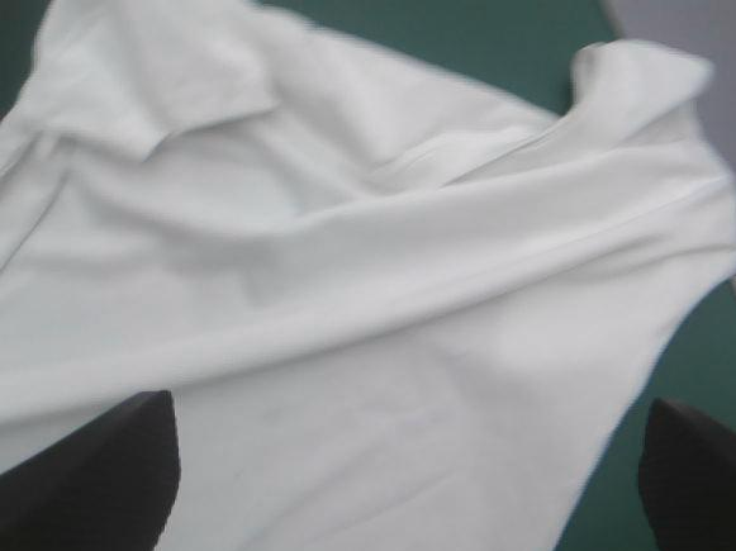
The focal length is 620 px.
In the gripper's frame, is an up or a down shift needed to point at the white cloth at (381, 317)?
Down

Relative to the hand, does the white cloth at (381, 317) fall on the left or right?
Left

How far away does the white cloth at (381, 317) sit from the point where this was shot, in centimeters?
35.0 cm

